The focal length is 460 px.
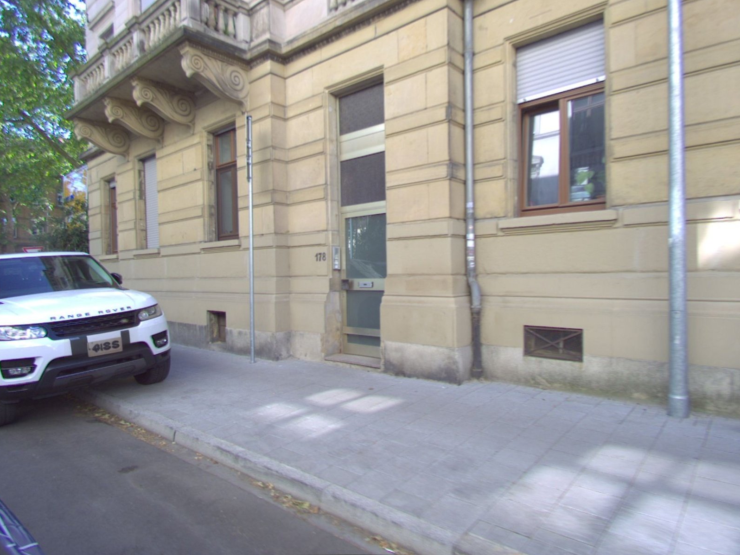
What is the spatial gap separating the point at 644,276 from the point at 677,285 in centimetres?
29

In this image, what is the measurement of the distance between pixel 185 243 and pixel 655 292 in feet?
25.6

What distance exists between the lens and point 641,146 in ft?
15.3

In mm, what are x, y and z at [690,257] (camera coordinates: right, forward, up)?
(2756, 4057, 169)

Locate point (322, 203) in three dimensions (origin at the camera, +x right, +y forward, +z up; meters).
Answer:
(-0.72, 6.93, 1.09)

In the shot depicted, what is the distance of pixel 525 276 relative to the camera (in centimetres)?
547

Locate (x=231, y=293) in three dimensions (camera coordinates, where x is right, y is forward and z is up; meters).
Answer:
(-2.41, 7.94, -0.26)

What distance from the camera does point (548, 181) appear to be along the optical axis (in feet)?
18.2

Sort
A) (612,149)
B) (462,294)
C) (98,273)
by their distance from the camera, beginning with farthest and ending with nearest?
(98,273) → (462,294) → (612,149)

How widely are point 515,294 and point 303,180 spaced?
364 centimetres

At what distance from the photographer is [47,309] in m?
4.80

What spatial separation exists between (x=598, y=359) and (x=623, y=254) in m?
1.06

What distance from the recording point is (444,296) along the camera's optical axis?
18.3ft

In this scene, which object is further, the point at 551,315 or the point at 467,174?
the point at 467,174

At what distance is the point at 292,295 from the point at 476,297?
305 cm

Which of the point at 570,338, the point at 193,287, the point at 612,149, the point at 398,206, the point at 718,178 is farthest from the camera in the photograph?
the point at 193,287

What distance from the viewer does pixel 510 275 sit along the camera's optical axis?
5.57 m

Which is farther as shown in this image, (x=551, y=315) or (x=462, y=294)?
(x=462, y=294)

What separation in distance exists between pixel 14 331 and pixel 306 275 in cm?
374

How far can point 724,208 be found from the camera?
14.0 ft

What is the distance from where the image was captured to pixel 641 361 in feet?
15.1

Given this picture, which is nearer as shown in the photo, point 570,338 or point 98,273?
point 570,338

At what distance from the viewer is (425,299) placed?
226 inches
